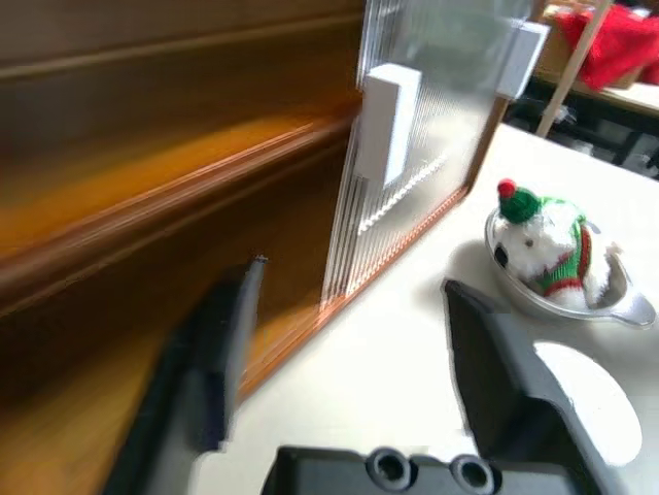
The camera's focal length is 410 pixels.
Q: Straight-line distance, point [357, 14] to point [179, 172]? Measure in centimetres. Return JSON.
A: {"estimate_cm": 10}
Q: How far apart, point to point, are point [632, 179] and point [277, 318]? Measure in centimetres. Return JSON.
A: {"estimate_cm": 55}
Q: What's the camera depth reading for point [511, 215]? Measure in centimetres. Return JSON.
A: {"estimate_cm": 33}
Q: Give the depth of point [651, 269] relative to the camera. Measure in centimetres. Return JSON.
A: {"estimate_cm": 39}
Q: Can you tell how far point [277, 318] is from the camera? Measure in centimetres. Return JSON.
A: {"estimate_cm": 24}
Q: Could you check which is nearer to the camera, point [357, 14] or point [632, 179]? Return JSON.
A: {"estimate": "point [357, 14]"}
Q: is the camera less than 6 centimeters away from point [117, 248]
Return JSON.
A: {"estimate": false}
